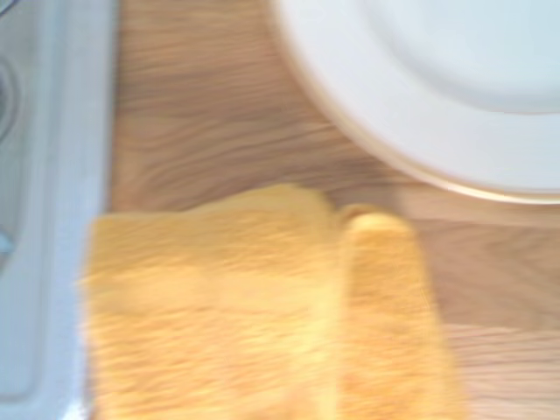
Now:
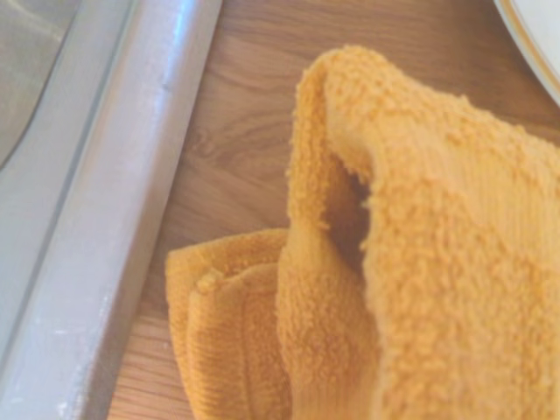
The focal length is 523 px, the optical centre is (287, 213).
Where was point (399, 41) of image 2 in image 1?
[242, 83]
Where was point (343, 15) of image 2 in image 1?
[201, 73]
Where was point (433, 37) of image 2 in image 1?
[266, 74]
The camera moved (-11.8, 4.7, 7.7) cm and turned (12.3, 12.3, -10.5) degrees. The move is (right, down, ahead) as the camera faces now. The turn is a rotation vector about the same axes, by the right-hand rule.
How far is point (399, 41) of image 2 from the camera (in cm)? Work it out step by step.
In image 1: (242, 83)
Lens distortion: small
Without the rotation = (242, 83) rotated by (-12.3, -12.3, 10.5) degrees = (143, 179)
Shift in x = 143 − 399 = -256 px
Pixels from centre = 143 − 287 = -144 px
Depth = (focal length × move right − pixels from centre × move ahead) ÷ shift = (523 × (-11.8) − (-144) × 7.7) ÷ (-256) = (-6171.4 − (-1108.8)) ÷ (-256) = -5062.6 ÷ (-256) = 19.8 cm
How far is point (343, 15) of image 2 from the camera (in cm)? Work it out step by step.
In image 1: (201, 73)
Lens distortion: small
Without the rotation = (201, 73) rotated by (-12.3, -12.3, 10.5) degrees = (103, 160)
Shift in x = 103 − 343 = -240 px
Pixels from centre = 103 − 287 = -184 px
Depth = (focal length × move right − pixels from centre × move ahead) ÷ shift = (523 × (-11.8) − (-184) × 7.7) ÷ (-240) = (-6171.4 − (-1416.8)) ÷ (-240) = -4754.6 ÷ (-240) = 19.8 cm
